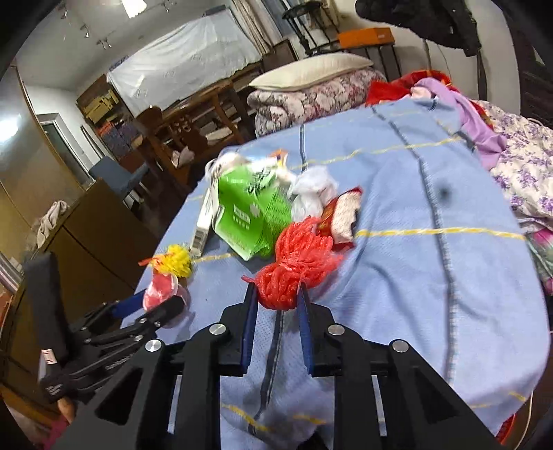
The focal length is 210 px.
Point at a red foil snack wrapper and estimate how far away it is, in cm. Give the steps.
Position in the image: (338, 217)
Edges: (322, 213), (356, 220)
Apparent span = √((356 − 322)² + (220 − 213)²) = 35 px
Actual span ≈ 3.0 cm
Distance = focal length × actual span ÷ apparent span = 210 × 3.0 ÷ 35 = 18.0 cm
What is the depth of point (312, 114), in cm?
86.6
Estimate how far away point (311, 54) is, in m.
1.329
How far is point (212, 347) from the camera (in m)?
0.068
